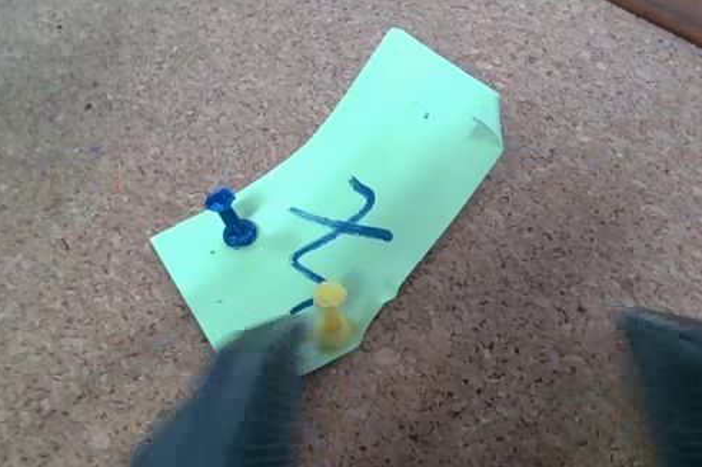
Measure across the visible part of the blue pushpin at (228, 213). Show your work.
Physical span ≈ 1.3 cm
Edges: (216, 191), (246, 245)
Span in the image = √((246 - 216)² + (245 - 191)²) = 62 px
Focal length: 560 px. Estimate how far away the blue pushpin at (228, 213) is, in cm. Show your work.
Depth = focal length × physical span / span in the image = 560 × 1.3 / 62 = 11.7 cm
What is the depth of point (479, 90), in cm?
14.7
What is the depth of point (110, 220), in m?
0.13
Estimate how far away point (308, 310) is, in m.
0.12
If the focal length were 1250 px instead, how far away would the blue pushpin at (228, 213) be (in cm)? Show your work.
Depth = focal length × physical span / span in the image = 1250 × 1.3 / 62 = 26.2 cm
